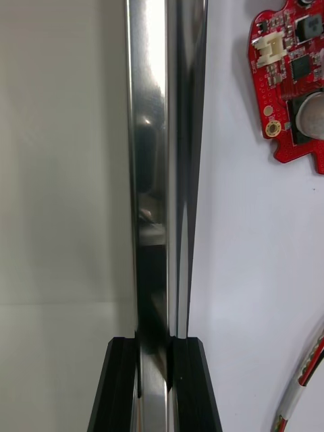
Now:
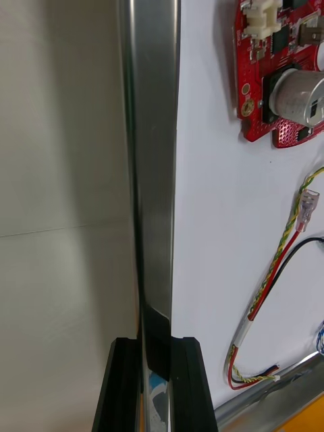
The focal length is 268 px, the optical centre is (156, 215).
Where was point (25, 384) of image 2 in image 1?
out of view
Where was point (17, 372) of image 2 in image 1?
out of view
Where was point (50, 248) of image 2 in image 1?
out of view
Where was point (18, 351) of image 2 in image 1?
out of view
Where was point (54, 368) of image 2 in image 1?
out of view
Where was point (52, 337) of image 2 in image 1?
out of view
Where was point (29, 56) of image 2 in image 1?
out of view
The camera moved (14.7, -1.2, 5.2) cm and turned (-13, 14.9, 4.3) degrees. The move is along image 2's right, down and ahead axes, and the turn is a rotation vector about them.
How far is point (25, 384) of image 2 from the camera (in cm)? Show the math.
Same point in image 1: out of view, so can't triangulate
Depth ≈ 15.2 cm
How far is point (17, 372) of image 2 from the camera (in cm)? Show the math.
Same point in image 1: out of view, so can't triangulate
Depth ≈ 14.5 cm
